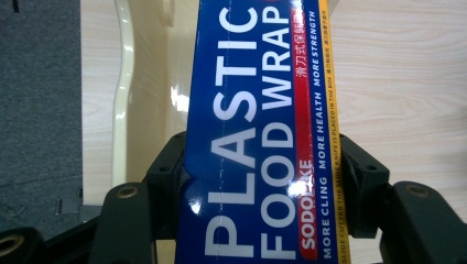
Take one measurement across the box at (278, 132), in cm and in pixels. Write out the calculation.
Real span ≈ 5.4 cm
Edges: (187, 132), (338, 132)
Span in the image = 338 - 187 = 151 px
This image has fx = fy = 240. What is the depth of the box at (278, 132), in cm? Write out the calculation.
Depth = focal length × real span / span in the image = 240 × 5.4 / 151 = 8.6 cm
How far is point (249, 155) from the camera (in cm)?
8.3
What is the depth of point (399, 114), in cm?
38.6
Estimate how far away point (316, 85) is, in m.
0.090
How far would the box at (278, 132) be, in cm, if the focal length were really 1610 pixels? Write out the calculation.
Depth = focal length × real span / span in the image = 1610 × 5.4 / 151 = 57.6 cm
